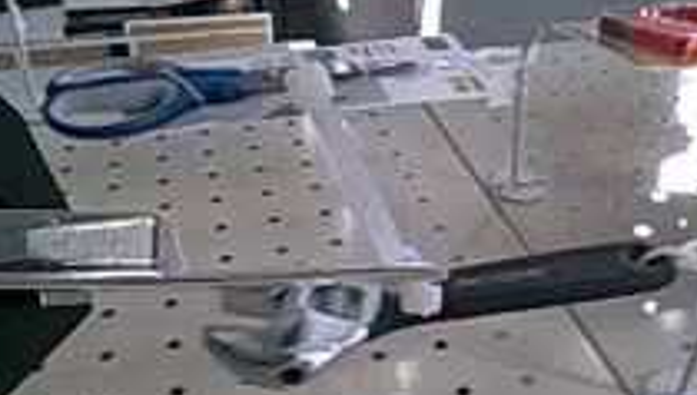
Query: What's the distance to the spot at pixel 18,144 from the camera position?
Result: ~0.130 m
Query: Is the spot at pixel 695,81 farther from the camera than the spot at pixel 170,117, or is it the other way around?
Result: the spot at pixel 695,81
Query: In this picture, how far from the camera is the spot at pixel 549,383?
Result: ~0.300 m
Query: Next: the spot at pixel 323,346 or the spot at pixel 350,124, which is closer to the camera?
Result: the spot at pixel 323,346
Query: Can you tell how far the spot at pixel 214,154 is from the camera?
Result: ~0.468 m
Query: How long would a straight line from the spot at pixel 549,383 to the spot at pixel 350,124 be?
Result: ~0.255 m
